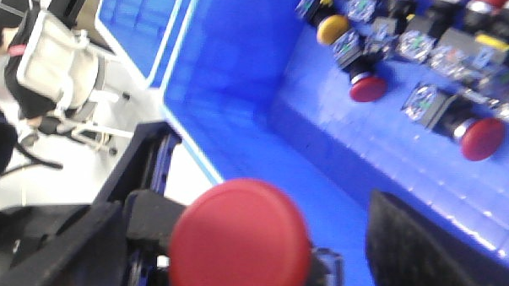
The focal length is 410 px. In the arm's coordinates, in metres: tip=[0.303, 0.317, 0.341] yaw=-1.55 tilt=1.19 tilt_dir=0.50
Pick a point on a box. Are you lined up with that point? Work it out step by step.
Box: pixel (248, 48)
Spot straight below the gripper: (245, 227)
Gap right in the image ≈ -0.191 m
Gap up in the image ≈ 0.327 m
Image right, in the arm's axes = (cos(yaw), sin(yaw)) = (cos(-1.55), sin(-1.55)) = (0.021, -1.000)
Image up, in the arm's axes = (-sin(yaw), cos(yaw)) = (1.000, 0.021)
Move = gap right * image right + gap up * image up = -0.191 * (0.021, -1.000) + 0.327 * (1.000, 0.021) = (0.323, 0.198) m
New position = tip + move = (0.303, 0.317) + (0.323, 0.198) = (0.626, 0.515) m
Distance to move = sqrt(0.323^2 + 0.198^2) = 0.379 m
Lined up (within 0.02 m)? 0.379 >= 0.02, so no
